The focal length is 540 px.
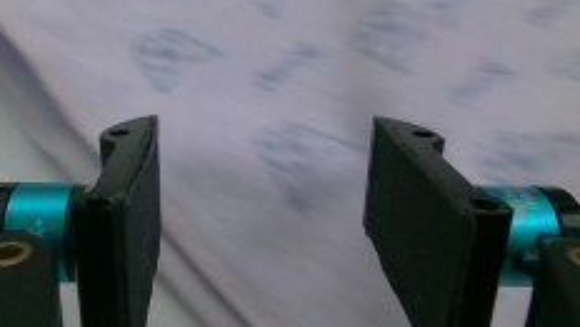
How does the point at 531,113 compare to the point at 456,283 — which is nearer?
the point at 456,283

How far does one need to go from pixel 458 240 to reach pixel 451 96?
0.123m

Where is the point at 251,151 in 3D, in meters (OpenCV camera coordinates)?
(-0.013, -0.004, 0.175)

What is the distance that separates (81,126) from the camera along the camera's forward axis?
17.3 centimetres

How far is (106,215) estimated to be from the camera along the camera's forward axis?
0.234 feet

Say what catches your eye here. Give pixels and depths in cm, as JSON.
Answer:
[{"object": "fabric", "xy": [383, 23], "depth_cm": 20.8}]

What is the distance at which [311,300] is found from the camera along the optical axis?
152 millimetres

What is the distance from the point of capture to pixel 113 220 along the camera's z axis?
0.072 metres

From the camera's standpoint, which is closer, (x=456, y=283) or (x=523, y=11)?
(x=456, y=283)

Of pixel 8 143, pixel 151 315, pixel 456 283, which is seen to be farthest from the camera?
pixel 8 143

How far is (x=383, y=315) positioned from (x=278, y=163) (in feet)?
0.177

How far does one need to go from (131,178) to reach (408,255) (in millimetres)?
47

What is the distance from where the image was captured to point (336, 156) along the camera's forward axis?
0.579 ft

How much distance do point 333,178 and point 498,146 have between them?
0.181ft

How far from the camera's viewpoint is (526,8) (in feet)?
0.716

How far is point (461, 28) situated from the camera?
8.28 inches

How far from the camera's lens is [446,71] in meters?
0.199

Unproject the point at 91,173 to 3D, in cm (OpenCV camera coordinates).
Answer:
(-6.3, 0.3, 16.5)
